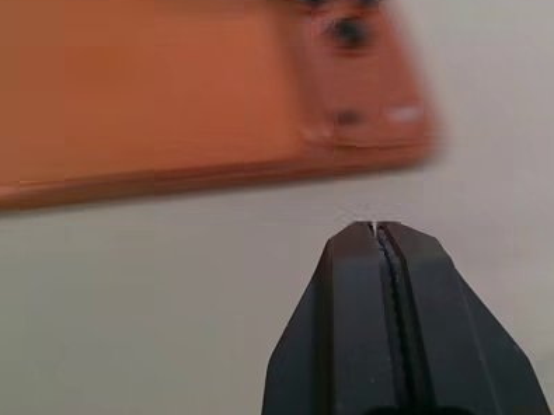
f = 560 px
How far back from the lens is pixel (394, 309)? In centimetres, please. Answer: About 7.0 cm.
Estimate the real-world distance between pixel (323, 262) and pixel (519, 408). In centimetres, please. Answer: About 3.2 cm.
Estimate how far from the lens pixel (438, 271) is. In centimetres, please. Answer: About 7.3 cm.
